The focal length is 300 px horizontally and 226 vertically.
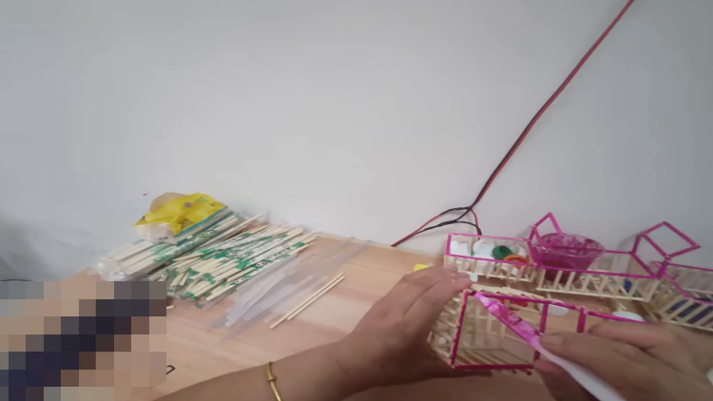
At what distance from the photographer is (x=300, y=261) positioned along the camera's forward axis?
47.0 cm

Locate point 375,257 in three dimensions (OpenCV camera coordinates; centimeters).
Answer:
(3.0, 13.0, 50.7)

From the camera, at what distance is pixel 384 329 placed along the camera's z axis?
0.250 meters

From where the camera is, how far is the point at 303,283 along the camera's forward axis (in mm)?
425

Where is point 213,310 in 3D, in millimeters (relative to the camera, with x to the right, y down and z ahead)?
(-185, 190, 368)

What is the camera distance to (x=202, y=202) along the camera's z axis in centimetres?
48.7

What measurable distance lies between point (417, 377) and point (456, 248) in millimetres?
251

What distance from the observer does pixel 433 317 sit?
0.805 ft

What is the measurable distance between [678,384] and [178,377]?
15.24 inches

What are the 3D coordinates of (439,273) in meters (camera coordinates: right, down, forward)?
(0.075, 0.091, 0.281)

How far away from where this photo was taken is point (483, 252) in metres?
0.461

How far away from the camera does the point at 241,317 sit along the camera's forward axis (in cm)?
36.0

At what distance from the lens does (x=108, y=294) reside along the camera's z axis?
0.516 m

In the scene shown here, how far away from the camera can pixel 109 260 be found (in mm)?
396

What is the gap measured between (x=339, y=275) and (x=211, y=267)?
0.634 feet
